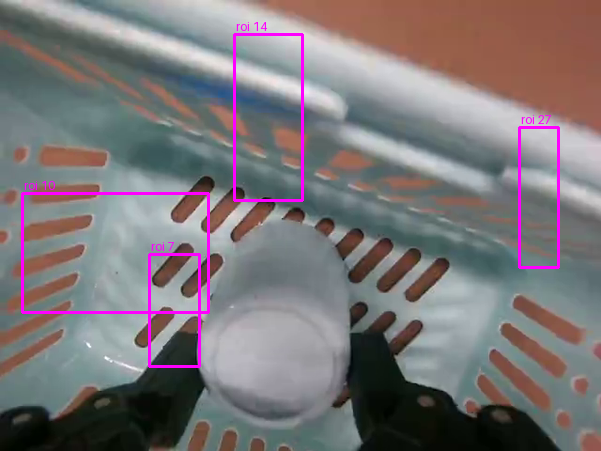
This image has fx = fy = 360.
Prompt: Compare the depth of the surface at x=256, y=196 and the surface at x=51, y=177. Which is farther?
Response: the surface at x=256, y=196

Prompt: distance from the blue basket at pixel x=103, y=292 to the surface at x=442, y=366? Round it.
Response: 0.21 m

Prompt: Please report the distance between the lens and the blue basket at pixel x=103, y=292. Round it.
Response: 0.22 m

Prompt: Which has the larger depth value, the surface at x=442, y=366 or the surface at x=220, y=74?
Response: the surface at x=442, y=366

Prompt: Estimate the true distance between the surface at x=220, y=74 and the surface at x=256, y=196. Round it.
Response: 0.15 m

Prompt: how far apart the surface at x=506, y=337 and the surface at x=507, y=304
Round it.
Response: 0.02 m

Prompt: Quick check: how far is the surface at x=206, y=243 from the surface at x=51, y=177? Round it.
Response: 0.08 m

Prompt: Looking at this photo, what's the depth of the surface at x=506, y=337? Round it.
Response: 0.20 m

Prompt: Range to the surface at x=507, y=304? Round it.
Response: 0.21 m

